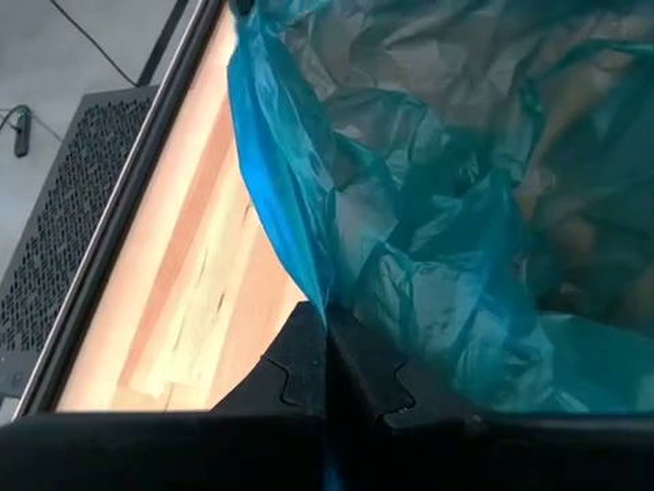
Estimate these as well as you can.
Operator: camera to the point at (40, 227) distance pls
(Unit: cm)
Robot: That's 75.4 centimeters.
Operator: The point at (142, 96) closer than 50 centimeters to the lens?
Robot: Nope
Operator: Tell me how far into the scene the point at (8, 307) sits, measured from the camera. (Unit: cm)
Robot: It's roughly 68.8 centimeters from the lens.
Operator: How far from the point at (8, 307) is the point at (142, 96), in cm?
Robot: That's roughly 45.9 centimeters.
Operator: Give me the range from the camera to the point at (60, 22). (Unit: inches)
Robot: About 92.5 inches.
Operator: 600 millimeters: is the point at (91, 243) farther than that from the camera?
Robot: Nope
